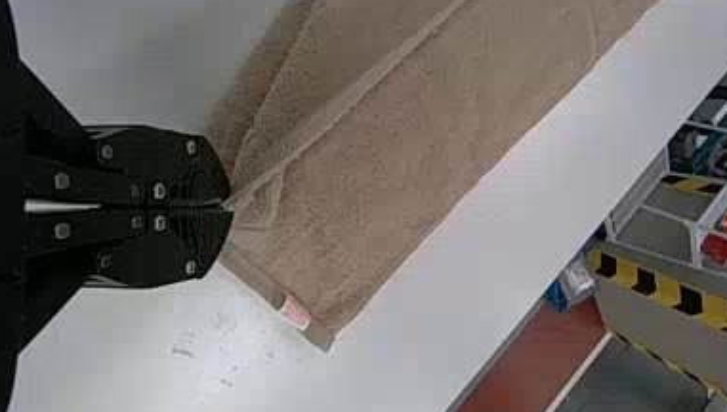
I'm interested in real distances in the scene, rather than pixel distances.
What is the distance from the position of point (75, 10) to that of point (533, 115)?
37.0cm

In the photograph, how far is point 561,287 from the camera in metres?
2.014

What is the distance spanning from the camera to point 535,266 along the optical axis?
0.497 m

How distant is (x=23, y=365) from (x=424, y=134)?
1.014ft

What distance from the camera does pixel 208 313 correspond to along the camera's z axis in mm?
296

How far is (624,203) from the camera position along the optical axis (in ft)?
6.859

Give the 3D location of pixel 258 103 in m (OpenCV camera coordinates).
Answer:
(-0.068, -0.066, 0.270)

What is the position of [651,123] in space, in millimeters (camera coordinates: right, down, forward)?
(386, -111, 543)

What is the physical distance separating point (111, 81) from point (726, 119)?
9.895 feet

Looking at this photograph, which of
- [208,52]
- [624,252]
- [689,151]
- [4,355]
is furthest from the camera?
[689,151]

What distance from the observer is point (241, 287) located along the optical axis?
30.4 centimetres

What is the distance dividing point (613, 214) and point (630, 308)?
576 mm

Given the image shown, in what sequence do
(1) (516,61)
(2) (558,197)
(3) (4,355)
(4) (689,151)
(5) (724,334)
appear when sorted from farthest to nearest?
(4) (689,151)
(5) (724,334)
(2) (558,197)
(1) (516,61)
(3) (4,355)

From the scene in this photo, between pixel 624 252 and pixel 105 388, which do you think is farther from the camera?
pixel 624 252

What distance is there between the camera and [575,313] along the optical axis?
2365 millimetres

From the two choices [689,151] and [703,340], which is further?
[689,151]

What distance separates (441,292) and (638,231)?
7.069 feet

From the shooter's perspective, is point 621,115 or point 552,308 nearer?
point 621,115

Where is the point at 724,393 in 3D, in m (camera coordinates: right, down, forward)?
(1.879, 0.981, 2.117)

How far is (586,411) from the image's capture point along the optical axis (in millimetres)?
2907

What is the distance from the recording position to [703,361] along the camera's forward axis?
206.1 centimetres

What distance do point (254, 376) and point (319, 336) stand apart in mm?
60

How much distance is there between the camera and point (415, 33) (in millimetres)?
306
